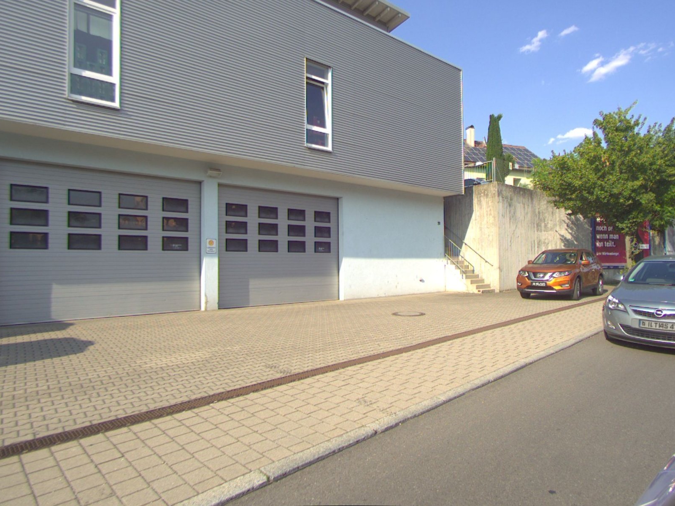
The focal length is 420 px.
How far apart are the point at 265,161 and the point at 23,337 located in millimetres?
6780

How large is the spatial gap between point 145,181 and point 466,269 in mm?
12573

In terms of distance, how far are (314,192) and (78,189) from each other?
6.61m

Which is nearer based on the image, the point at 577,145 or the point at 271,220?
the point at 271,220

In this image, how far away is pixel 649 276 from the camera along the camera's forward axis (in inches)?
317

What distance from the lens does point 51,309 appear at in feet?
31.9

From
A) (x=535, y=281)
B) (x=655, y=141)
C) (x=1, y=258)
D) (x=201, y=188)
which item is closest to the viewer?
(x=1, y=258)

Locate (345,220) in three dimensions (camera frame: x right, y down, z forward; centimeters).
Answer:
(28, -109, 1465)

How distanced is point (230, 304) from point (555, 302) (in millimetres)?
9415

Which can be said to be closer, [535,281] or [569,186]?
[535,281]

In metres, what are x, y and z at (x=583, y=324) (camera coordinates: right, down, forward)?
(5.00, 1.39, 8.38)

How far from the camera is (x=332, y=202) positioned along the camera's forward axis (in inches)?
578

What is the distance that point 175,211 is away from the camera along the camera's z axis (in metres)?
11.4

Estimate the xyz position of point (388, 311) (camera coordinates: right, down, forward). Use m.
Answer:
(1.27, 1.41, 10.40)

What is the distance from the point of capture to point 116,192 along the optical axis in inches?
416

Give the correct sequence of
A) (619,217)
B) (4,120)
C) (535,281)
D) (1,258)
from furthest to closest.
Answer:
(619,217), (535,281), (1,258), (4,120)

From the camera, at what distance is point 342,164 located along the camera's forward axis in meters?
13.3

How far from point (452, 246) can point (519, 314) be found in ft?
30.4

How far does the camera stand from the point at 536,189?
1897 centimetres

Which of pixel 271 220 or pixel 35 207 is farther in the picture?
pixel 271 220

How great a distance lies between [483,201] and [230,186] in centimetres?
1070

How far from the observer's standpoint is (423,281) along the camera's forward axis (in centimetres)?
1703

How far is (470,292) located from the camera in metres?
16.3
